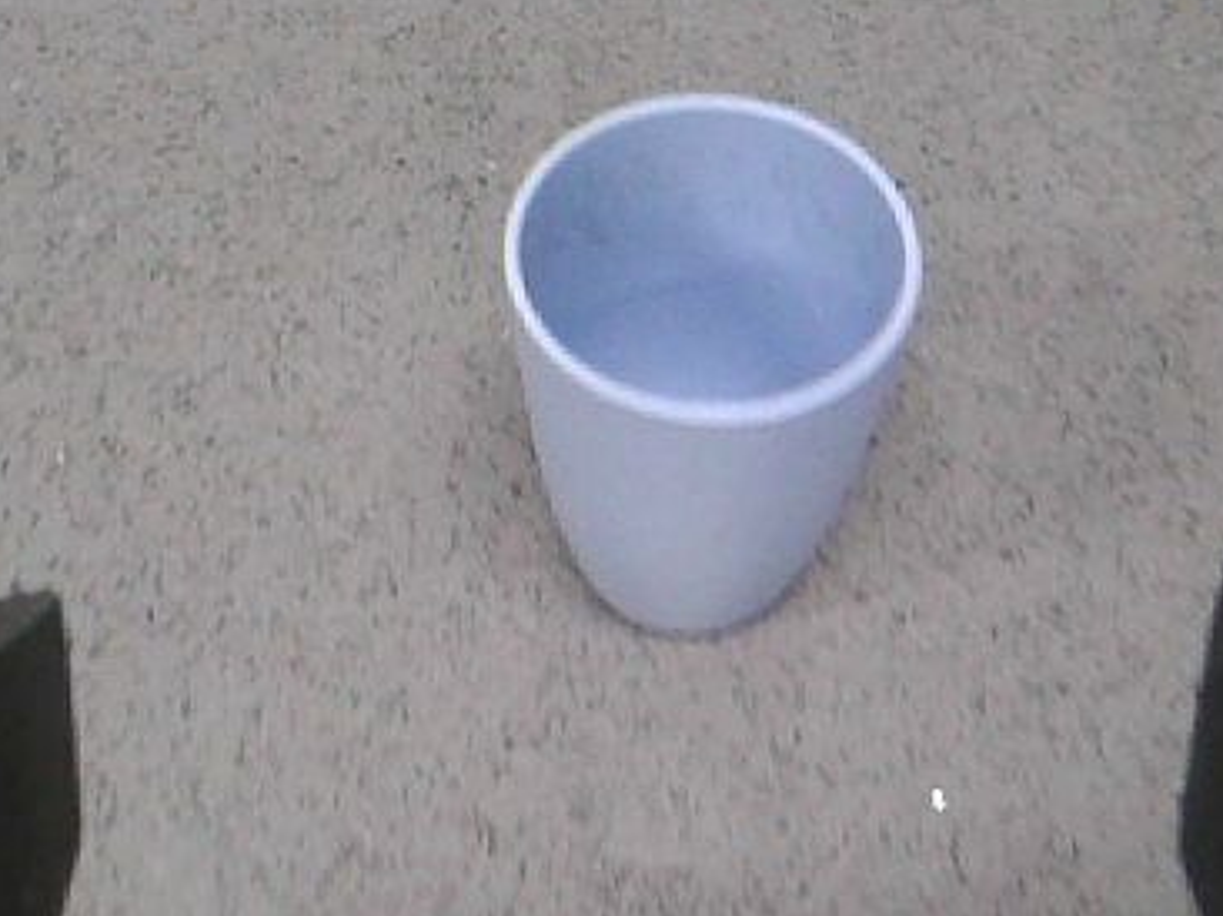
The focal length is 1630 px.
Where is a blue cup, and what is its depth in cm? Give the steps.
Pixel: (713, 356)
Opposite edges: (684, 96), (770, 607)
Size in pixels = sqrt((770 - 684)^2 + (607 - 96)^2) = 518 px
Actual size ≈ 11.3 cm
Depth = focal length * actual size / size in pixels = 1630 * 11.3 / 518 = 35.6 cm
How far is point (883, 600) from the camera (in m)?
0.377
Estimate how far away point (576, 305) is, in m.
0.345
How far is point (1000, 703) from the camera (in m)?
0.362
